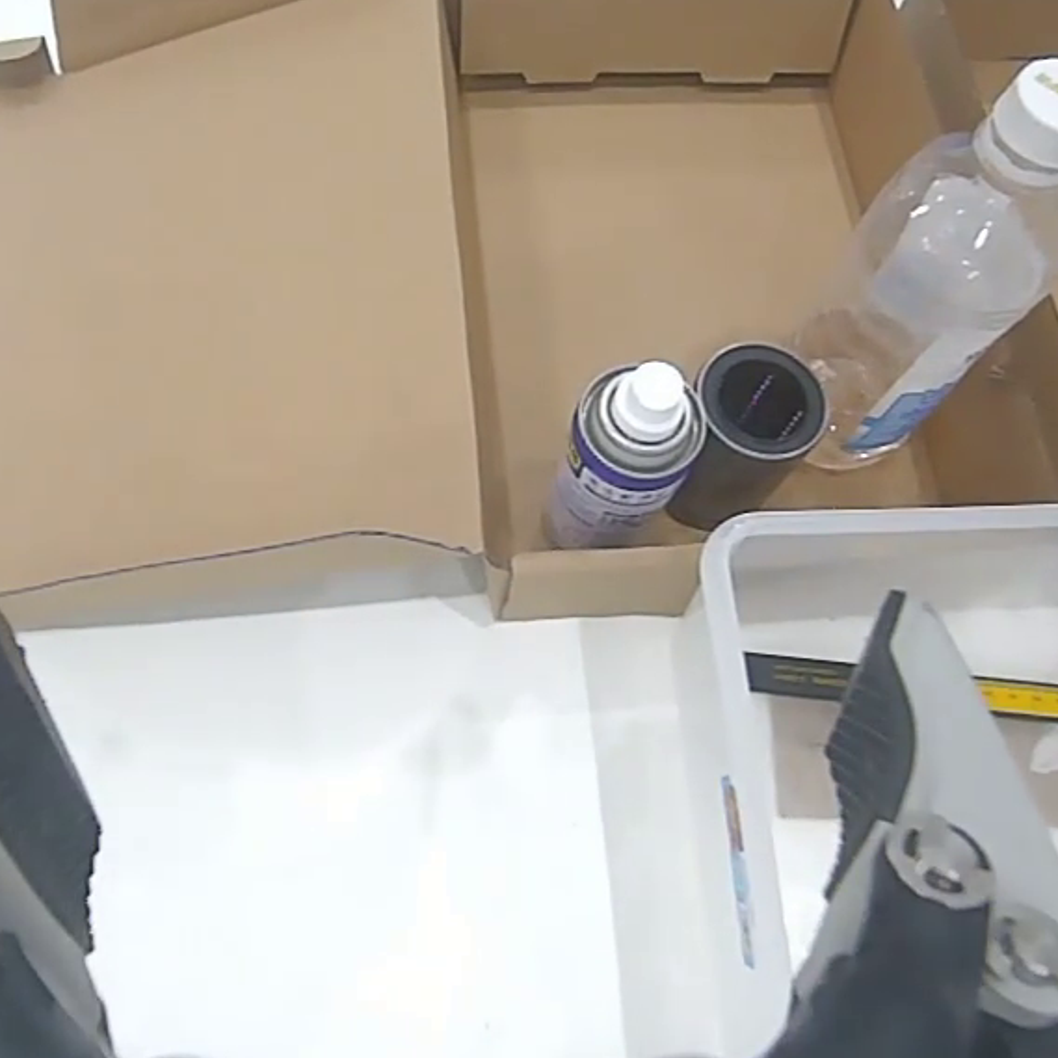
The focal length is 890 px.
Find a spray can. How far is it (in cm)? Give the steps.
Position in the image: (640, 417)
Endpoints: (570, 441), (685, 476)
Span in the image = sqrt((685 - 570)^2 + (476 - 441)^2) = 120 px
True span ≈ 4.0 cm
Distance = focal length * true span / span in the image = 890 * 4.0 / 120 = 29.7 cm
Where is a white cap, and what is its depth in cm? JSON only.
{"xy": [1053, 118], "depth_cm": 23.5}
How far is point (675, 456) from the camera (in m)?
0.30
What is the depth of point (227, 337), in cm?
37.3
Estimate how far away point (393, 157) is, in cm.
38.4
